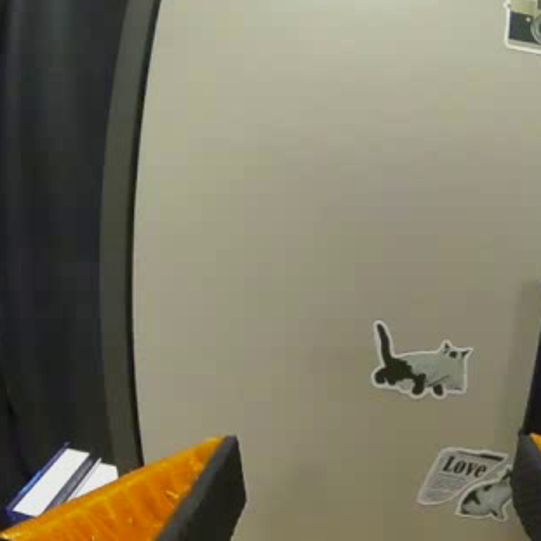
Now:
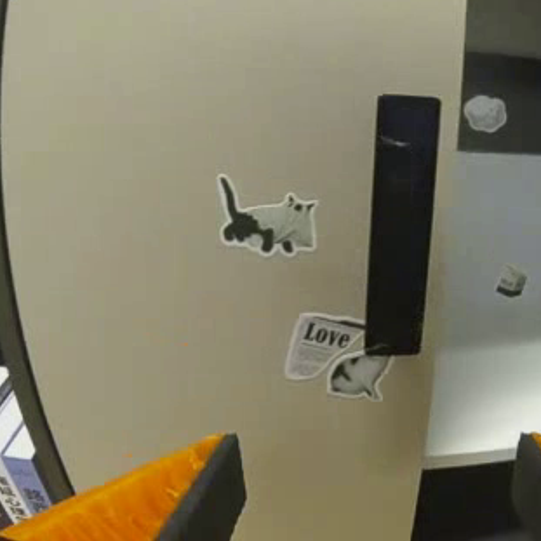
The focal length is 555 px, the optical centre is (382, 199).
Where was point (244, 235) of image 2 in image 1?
[396, 379]
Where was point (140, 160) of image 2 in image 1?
[290, 298]
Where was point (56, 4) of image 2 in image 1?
[198, 122]
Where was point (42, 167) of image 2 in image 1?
[179, 297]
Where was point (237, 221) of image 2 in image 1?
[390, 366]
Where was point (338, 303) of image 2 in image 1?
[479, 439]
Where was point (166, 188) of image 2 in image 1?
[317, 327]
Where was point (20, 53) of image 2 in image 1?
[155, 172]
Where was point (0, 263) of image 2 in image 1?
[124, 387]
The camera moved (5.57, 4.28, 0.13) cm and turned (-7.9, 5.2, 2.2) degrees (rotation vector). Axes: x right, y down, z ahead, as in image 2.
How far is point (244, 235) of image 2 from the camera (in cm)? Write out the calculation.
Same point in image 1: (396, 379)
Lens distortion: too large to triangulate
Depth: about 28.2 cm
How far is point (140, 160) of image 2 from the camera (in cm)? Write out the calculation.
Same point in image 1: (290, 298)
Lens distortion: too large to triangulate
Depth: about 26.4 cm
